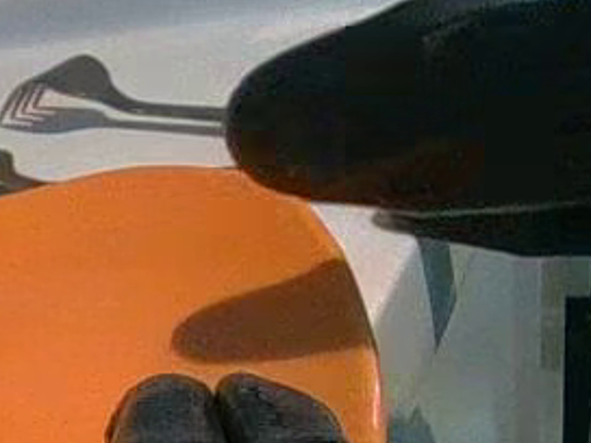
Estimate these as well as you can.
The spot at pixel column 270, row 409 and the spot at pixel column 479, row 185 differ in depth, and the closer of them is the spot at pixel column 270, row 409.
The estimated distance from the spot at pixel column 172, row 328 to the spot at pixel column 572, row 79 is 9 cm.
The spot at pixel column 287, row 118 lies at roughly 14 cm from the camera.
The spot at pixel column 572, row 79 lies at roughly 12 cm from the camera.
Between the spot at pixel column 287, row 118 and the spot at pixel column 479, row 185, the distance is 3 cm.
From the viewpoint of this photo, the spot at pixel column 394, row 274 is 19 cm away.
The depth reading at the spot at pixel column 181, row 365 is 17 cm.
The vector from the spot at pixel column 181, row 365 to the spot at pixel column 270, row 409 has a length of 9 cm.
